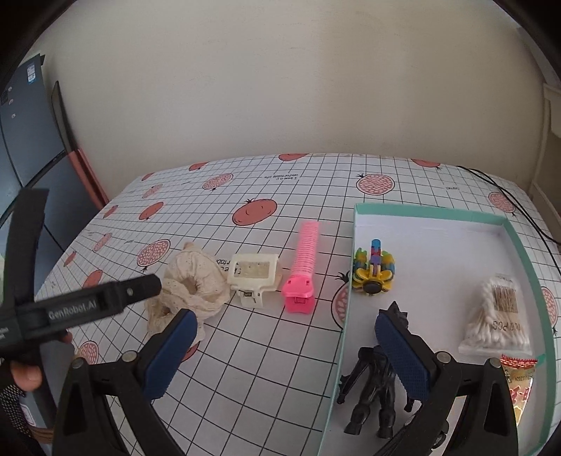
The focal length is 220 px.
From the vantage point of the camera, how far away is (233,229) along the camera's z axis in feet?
0.972

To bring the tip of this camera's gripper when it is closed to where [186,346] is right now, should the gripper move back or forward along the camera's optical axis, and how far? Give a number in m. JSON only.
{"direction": "back", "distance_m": 0.043}

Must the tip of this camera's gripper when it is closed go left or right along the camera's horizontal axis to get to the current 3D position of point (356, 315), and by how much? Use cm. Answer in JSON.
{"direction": "right", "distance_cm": 6.1}

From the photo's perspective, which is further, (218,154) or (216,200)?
(218,154)

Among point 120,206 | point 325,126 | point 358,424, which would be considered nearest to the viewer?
point 358,424

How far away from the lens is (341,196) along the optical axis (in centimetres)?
30.1

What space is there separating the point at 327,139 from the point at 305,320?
0.412 metres

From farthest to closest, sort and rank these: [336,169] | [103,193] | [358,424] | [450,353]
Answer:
[103,193] → [336,169] → [450,353] → [358,424]

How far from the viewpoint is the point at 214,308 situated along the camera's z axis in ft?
0.624

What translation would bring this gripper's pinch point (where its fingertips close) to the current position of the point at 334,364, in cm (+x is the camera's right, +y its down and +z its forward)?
(3.9, 5.6, 2.0)

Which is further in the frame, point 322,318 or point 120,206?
point 120,206

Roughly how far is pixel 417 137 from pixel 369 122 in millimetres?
109

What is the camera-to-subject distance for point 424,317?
0.153 m

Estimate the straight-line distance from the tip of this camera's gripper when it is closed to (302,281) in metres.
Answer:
0.055

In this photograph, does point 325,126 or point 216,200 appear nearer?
point 216,200

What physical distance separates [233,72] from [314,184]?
14.40 inches

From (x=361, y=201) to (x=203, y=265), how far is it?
220 millimetres

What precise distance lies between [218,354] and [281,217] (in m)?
0.192

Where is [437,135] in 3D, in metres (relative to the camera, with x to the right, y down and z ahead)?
(0.326, -0.239, 0.326)

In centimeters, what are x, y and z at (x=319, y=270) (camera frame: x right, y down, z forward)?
(3.6, 2.4, 21.8)

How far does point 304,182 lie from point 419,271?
0.234 m

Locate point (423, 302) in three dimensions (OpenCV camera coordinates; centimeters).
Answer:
(12.6, 5.0, 16.2)

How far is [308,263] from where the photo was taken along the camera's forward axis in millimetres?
195

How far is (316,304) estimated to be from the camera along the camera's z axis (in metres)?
0.192

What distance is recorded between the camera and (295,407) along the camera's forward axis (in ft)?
0.427

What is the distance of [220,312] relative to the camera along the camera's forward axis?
20.5 cm

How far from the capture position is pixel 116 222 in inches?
17.47
